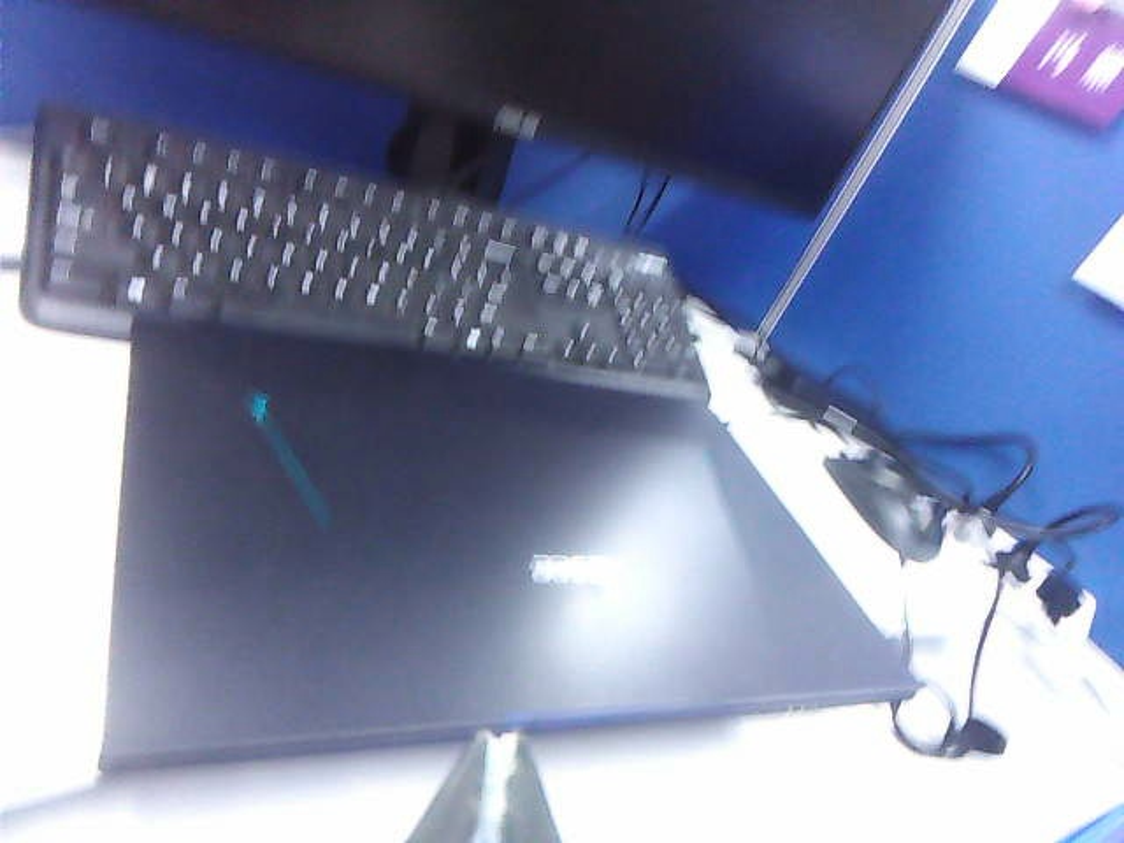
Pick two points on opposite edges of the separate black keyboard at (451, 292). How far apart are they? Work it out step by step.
Real span ≈ 43.1 cm
Edges: (31, 213), (690, 338)
Span in the image = √((690 - 31)² + (338 - 213)²) = 671 px
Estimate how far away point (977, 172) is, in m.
0.797
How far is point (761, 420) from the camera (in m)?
0.639
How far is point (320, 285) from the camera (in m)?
0.459
